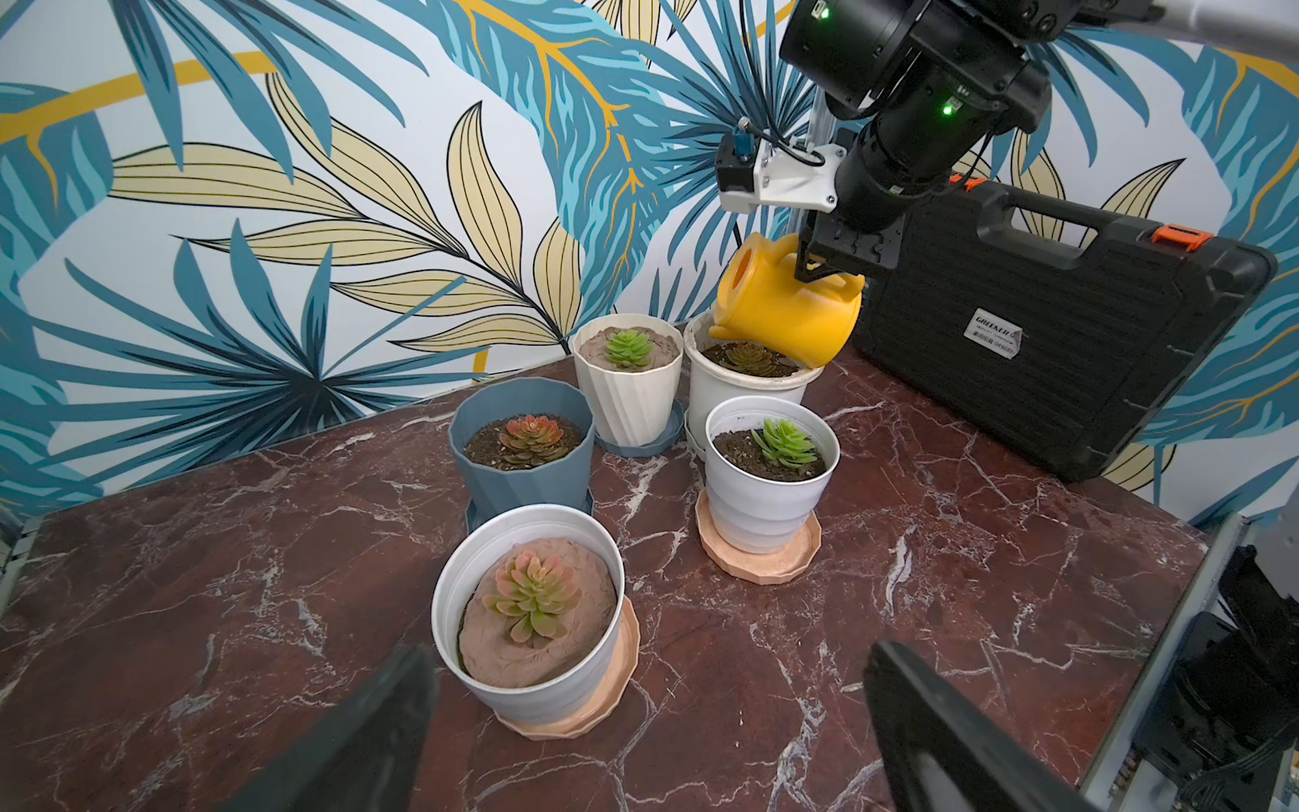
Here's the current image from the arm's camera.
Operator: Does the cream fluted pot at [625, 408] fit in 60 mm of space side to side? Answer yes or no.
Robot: No.
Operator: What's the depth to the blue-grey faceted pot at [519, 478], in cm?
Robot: 38.8
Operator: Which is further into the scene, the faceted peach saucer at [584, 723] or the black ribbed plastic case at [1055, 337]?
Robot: black ribbed plastic case
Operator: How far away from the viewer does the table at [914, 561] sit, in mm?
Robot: 491
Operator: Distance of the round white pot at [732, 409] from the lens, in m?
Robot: 0.497
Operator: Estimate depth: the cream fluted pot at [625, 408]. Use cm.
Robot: 53.9
